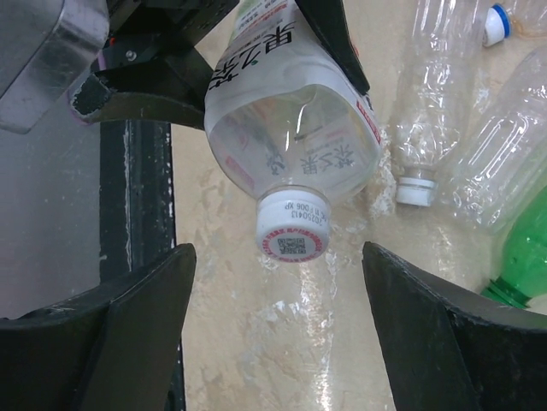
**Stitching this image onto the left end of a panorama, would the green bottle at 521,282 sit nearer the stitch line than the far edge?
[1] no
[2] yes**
[2]

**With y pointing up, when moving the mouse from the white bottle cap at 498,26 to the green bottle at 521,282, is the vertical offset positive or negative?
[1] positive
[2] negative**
[2]

